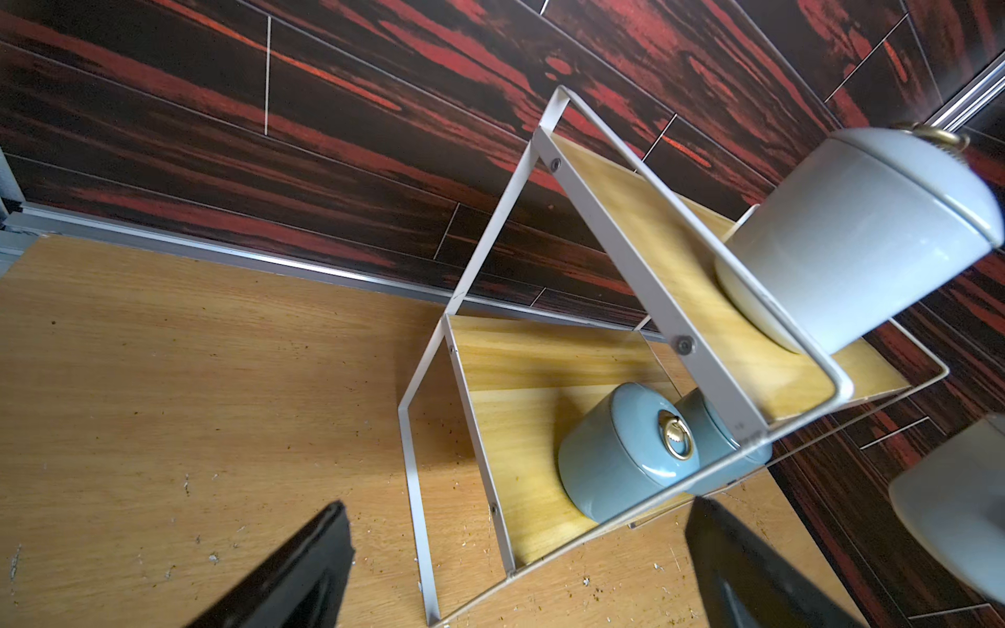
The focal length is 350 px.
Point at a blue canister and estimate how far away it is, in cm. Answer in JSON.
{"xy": [629, 450], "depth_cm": 22.2}
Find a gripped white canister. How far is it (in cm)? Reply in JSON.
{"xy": [881, 216], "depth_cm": 13.6}
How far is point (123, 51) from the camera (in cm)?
30.5
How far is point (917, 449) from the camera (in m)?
0.592
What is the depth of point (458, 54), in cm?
35.7
